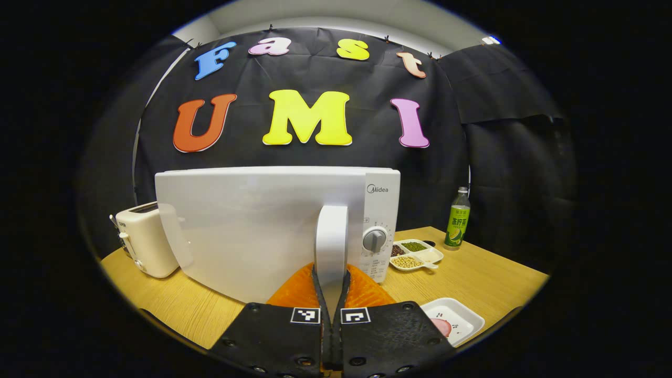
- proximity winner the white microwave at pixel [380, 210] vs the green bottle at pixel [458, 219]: The white microwave.
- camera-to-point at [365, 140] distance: 0.64 meters.
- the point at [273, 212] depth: 0.14 meters.
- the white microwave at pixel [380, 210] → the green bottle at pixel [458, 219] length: 0.31 meters.
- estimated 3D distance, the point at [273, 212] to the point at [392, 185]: 0.17 meters.
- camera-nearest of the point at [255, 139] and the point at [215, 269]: The point at [215, 269].
